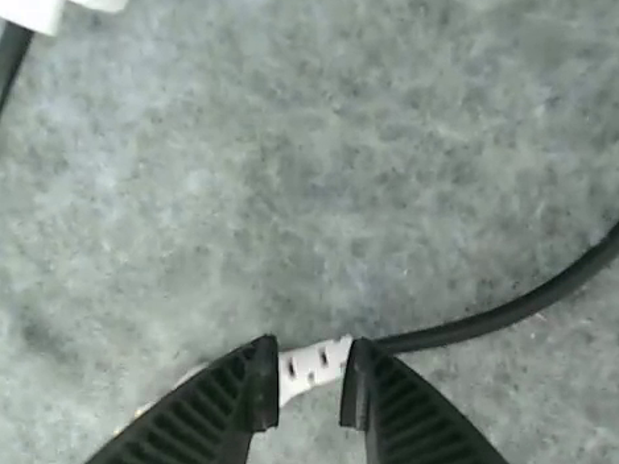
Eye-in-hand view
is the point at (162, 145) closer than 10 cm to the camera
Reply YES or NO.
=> NO
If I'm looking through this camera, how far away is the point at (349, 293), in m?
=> 0.132 m
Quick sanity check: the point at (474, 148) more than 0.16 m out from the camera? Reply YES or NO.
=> NO
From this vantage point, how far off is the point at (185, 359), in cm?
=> 14.0 cm
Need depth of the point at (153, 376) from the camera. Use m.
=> 0.141 m
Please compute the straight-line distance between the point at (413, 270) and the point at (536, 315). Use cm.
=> 2.8 cm
